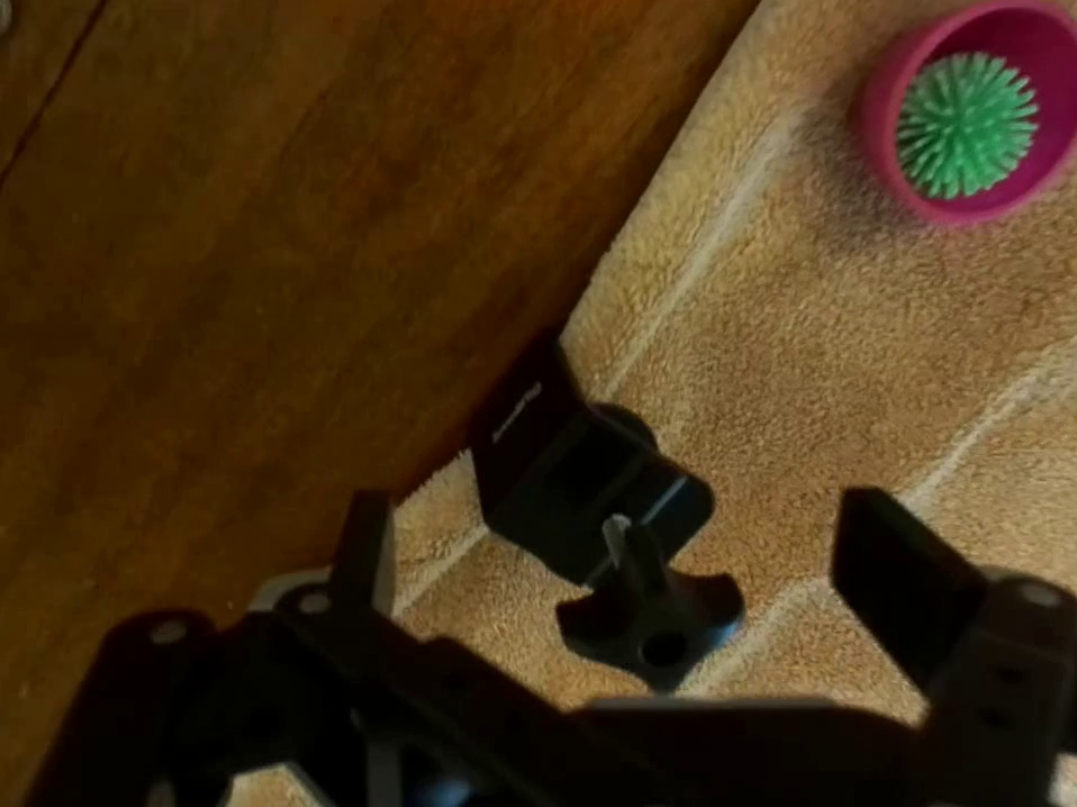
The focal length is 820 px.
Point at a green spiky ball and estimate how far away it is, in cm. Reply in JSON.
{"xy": [968, 124], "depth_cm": 22.1}
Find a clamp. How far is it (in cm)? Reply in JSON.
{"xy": [577, 482], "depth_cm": 23.2}
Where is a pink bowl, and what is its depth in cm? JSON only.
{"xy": [1071, 100], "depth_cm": 22.3}
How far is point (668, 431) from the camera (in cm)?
29.5
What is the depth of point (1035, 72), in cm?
22.3
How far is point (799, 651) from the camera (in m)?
0.345
